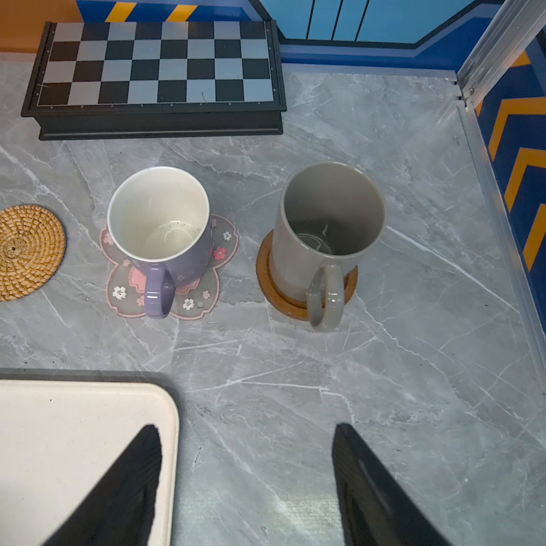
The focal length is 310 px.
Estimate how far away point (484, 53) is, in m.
0.444
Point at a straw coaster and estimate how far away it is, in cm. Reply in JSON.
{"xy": [15, 245], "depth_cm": 33.8}
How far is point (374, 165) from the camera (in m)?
0.394
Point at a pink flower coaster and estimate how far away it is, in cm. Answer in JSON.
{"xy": [197, 296], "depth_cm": 32.7}
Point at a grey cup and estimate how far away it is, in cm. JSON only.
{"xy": [331, 220], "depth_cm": 30.2}
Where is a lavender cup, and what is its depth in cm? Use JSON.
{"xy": [158, 209], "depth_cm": 31.5}
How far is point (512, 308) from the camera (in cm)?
33.2
